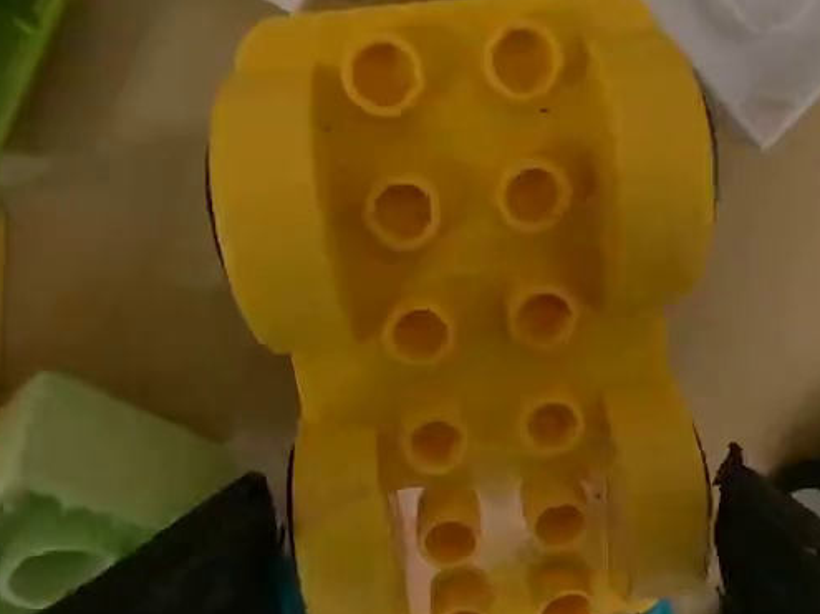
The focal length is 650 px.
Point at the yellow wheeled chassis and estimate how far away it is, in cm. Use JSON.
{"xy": [467, 255], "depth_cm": 8.1}
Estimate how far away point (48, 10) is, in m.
0.080
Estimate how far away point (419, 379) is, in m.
0.085
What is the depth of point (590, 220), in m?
0.080
